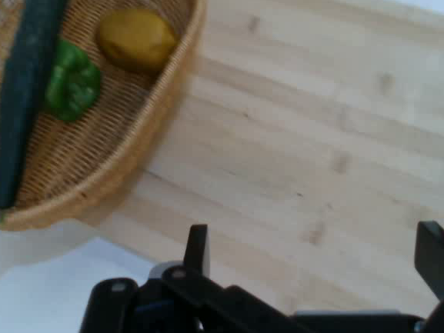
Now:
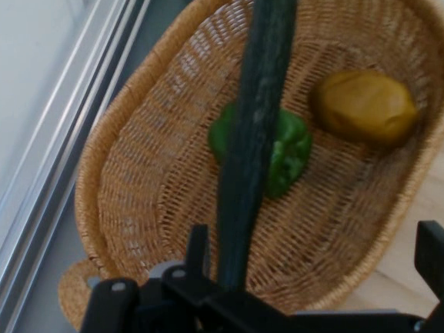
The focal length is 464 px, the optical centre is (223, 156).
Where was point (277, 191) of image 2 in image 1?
[68, 115]
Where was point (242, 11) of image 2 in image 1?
out of view
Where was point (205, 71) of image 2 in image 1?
[9, 17]
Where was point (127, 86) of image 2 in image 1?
out of view
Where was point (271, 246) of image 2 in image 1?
[67, 163]
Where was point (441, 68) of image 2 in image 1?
[192, 5]
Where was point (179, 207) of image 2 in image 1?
out of view
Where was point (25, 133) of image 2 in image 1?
out of view
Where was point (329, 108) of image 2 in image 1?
[106, 40]
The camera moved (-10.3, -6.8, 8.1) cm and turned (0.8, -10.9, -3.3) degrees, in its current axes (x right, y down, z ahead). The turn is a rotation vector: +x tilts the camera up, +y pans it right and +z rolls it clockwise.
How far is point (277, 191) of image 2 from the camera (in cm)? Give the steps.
Match in image 1: (68, 115)
Lens distortion: small
Corrected for the turn = (68, 115) rotated by (-0.8, 10.9, 3.3) degrees = (164, 117)
Shift in x = 164 - 277 = -113 px
Pixels from centre = 164 - 223 = -59 px
Depth = (focal length * move right - pixels from centre * move ahead) / shift = (464 * (-10.3) - (-59) * 8.1) / (-113) = (-4779.2 - (-477.9)) / (-113) = -4301.3 / (-113) = 38.1 cm
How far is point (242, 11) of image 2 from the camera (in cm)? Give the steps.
Match in image 1: out of view, so can't triangulate
Depth by eye ~ 46.4 cm
